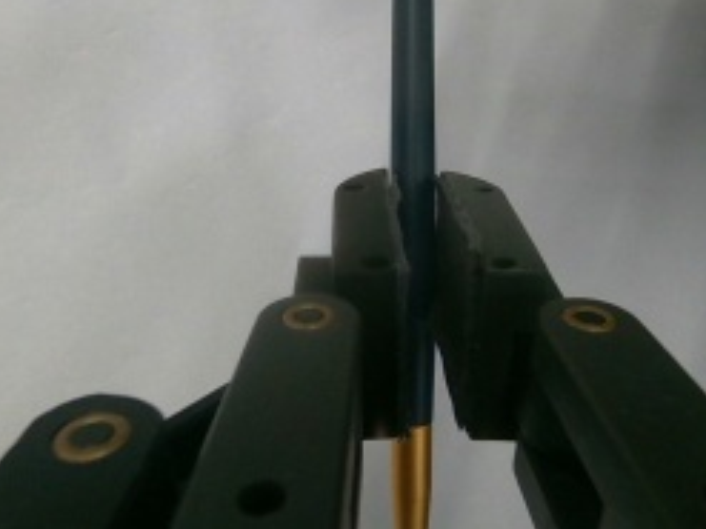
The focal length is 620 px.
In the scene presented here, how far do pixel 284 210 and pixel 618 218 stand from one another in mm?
98

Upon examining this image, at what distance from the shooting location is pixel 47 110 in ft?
0.54

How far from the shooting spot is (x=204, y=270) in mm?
160

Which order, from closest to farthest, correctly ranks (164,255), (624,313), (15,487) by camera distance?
(15,487)
(624,313)
(164,255)

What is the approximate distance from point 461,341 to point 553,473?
0.87 inches

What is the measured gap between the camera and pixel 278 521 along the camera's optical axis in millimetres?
52

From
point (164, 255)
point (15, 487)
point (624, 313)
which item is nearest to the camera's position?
point (15, 487)

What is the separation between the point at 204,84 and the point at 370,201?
0.287 feet

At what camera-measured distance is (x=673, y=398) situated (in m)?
0.06

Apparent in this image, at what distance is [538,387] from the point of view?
0.261 feet

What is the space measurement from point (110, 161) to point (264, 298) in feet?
0.18

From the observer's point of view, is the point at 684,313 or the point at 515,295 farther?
the point at 684,313

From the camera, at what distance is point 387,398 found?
0.09 meters

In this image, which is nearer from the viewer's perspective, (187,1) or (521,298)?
(521,298)

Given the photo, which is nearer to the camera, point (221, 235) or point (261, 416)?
point (261, 416)

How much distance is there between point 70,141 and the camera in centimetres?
16.4

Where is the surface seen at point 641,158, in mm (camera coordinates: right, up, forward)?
(89, 32, 187)

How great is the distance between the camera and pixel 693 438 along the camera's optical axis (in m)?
0.06

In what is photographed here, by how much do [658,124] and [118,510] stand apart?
0.19 metres

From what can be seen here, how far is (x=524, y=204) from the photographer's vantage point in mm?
177

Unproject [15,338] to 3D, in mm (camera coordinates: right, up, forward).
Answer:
(-80, -18, 150)

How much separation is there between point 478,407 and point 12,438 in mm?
113

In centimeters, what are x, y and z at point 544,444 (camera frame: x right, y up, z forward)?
(2.6, -2.4, 8.1)
